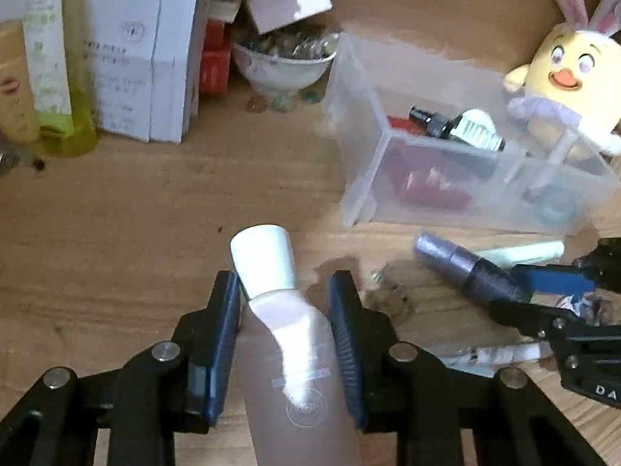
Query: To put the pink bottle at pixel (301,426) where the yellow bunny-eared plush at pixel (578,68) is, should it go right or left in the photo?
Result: Right.
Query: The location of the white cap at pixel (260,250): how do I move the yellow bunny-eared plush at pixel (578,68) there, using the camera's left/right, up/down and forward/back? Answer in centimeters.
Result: Left: 35.8 centimetres, down: 16.5 centimetres and back: 20.1 centimetres.
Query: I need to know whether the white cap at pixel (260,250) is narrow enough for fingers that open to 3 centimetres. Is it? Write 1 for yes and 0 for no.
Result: 1
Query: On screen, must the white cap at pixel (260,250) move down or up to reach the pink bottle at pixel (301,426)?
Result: Down.
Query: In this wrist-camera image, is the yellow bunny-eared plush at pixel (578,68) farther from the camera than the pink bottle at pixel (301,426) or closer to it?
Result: Farther.
